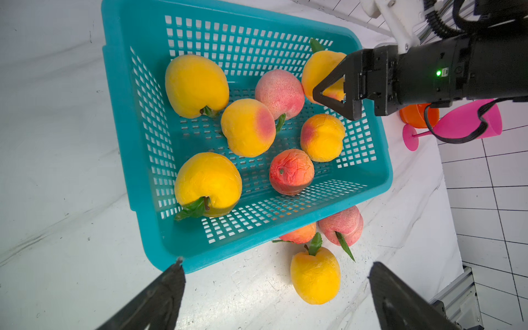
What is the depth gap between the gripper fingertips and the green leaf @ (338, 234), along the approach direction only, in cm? Estimated 16.5 centimeters.
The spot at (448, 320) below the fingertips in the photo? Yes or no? Yes.
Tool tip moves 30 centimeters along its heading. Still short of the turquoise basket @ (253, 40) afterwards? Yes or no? no
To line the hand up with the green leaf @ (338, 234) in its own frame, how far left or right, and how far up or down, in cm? To line the gripper up with the green leaf @ (338, 234) in its own frame, it should move 11.2 centimeters right and 14.8 centimeters down.
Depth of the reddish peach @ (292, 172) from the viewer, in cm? About 26.6 centimeters from the camera.
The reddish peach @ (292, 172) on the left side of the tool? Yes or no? no
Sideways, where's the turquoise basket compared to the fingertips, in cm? Roughly 2.5 centimeters left for the turquoise basket.
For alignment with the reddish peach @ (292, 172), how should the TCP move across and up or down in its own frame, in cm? Move the gripper 3.1 centimeters right and 4.1 centimeters down.
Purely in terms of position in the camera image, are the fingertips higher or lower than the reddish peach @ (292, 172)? In the camera image, the fingertips appear lower than the reddish peach @ (292, 172).
